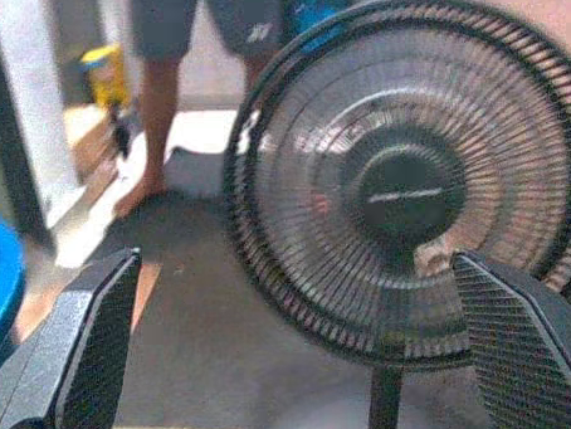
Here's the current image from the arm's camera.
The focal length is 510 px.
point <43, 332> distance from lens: 8 cm
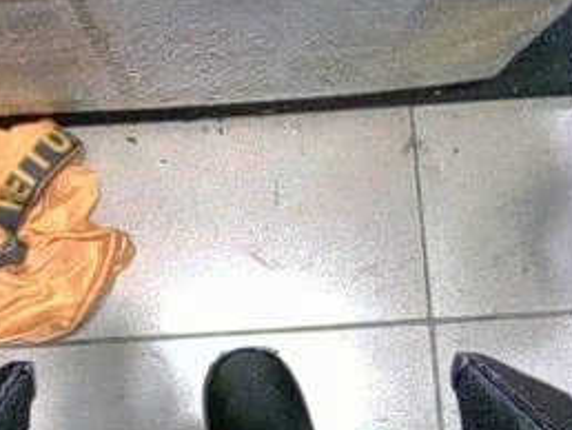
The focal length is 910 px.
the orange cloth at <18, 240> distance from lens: 62 cm
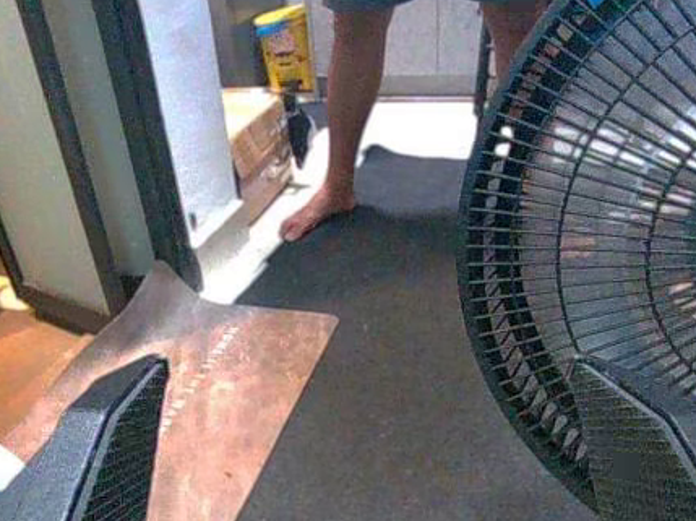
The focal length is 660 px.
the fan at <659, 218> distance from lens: 31 cm
